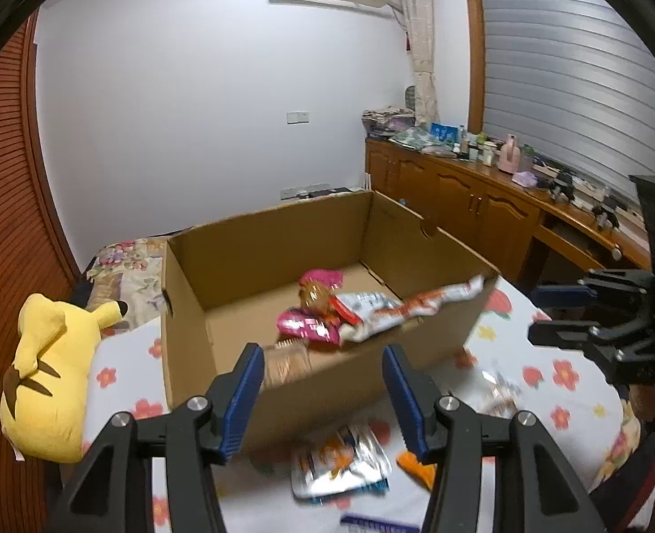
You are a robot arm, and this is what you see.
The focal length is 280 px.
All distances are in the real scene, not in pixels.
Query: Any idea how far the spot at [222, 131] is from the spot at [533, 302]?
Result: 1.96 m
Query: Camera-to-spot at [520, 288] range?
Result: 1.26 m
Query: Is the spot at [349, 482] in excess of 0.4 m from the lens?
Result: no
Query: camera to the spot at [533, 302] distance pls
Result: 0.18 m
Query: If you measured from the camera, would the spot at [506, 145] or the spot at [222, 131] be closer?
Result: the spot at [506, 145]
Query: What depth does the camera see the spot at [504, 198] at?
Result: 1.15 m
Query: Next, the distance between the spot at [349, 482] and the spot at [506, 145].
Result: 1.72 m
